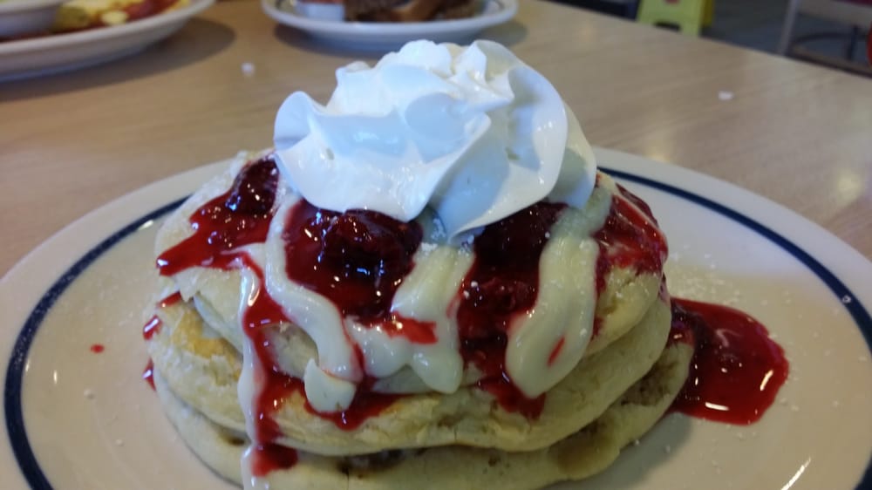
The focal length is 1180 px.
The pancake near [414, 412] sits 27 cm from the camera.
The camera sees the whipped cream dollop at a depth of 29 cm.
The longest side of the whipped cream dollop is approximately 8 cm.
The 3D distance between the pancake near [414, 412] and the whipped cream dollop near [437, 138] comes to 7 cm.
